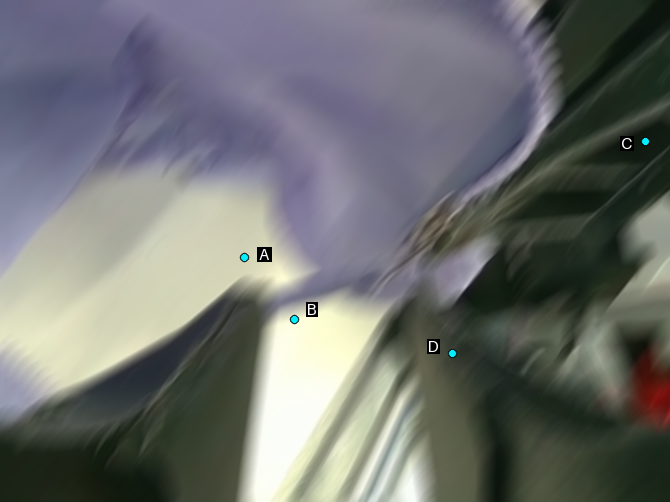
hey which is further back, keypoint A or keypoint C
My answer is keypoint A.
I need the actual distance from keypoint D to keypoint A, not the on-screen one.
Around 245 mm.
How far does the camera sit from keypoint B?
Looks like 351 mm.
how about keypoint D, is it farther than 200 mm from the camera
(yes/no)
No.
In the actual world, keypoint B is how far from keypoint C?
It comes to 222 mm.
